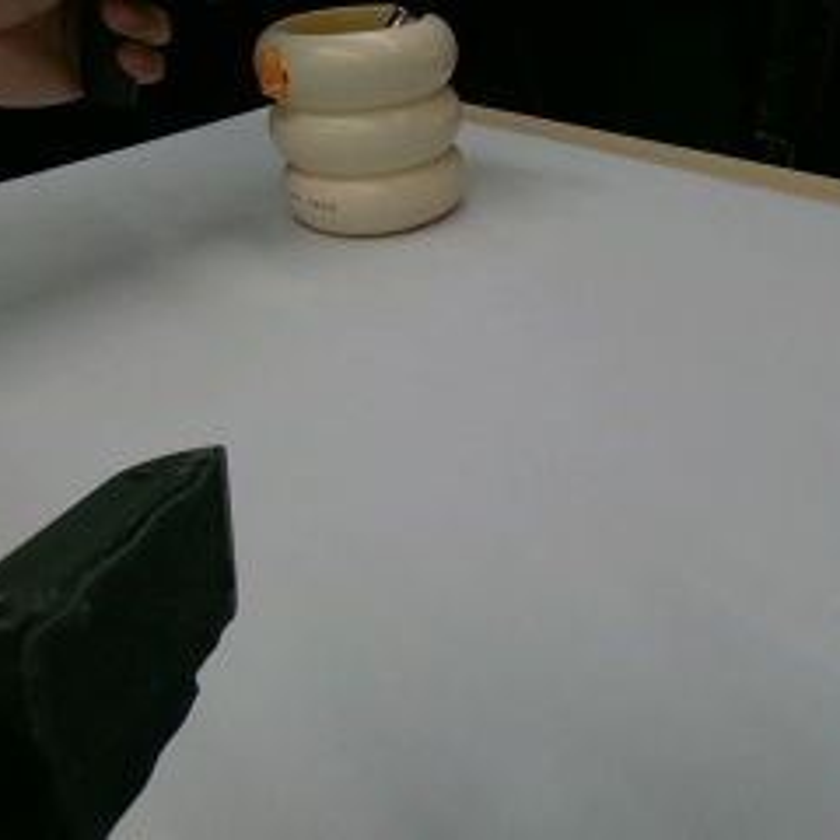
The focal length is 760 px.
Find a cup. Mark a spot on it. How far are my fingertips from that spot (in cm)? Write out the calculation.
Where the fingertips would meet: at (559, 464), depth ≈ 11.2 cm
Cup: at (355, 71), depth ≈ 35.4 cm
Forward = object depth - fingertip depth = 35.4 - 11.2 = 24.2 cm
Right of the fingertips ≈ -7.6 cm
Down from the fingertips ≈ -16.9 cm
Straight-line distance = √(forward² + right² + down²) = √(24.2² + (-7.6)² + (-16.9)²) = 30.5 cm
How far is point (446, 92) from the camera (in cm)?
40.2
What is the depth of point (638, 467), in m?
0.25
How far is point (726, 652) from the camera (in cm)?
19.2
